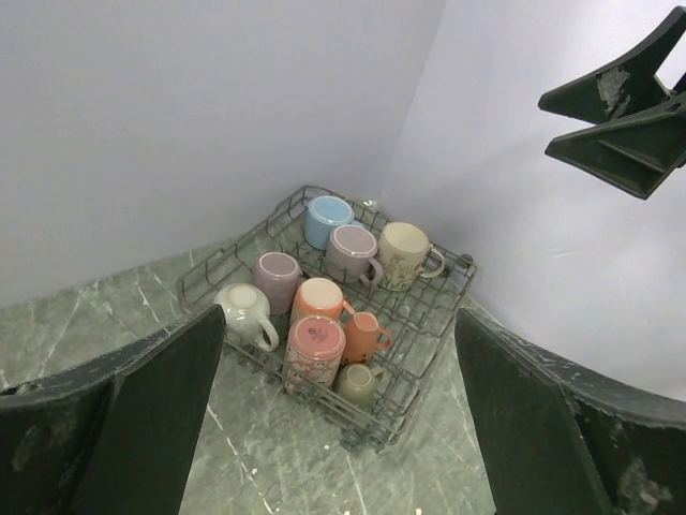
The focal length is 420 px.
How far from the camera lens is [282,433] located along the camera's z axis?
2.094ft

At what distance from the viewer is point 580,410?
0.244ft

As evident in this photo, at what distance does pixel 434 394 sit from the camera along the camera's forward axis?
0.751 meters

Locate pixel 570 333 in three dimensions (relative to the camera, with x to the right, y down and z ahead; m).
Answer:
(0.464, 0.147, 0.844)

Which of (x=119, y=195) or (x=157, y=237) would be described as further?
(x=157, y=237)

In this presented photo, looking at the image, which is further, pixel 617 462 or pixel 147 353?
pixel 147 353

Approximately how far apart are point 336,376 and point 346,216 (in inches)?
13.91

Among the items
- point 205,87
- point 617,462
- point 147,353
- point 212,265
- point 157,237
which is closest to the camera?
point 617,462

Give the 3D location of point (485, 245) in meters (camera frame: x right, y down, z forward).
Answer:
(0.319, -0.034, 0.935)

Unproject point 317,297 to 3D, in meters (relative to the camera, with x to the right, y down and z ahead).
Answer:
(-0.041, 0.064, 0.720)

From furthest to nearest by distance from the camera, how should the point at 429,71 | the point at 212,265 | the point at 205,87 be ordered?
the point at 429,71 → the point at 212,265 → the point at 205,87

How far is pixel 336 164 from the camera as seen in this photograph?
97.4 cm

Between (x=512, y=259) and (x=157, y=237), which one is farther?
(x=512, y=259)

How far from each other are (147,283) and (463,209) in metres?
0.681

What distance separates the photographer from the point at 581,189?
0.746 meters

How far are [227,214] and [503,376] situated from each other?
81.9 cm

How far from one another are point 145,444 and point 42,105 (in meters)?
0.612

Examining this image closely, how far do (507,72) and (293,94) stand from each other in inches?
15.89

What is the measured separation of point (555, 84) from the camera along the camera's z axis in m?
0.723

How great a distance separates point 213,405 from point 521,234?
0.668 meters

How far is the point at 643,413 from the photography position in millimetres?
68

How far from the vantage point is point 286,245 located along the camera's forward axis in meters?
0.942

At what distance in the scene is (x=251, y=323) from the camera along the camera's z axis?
0.674m
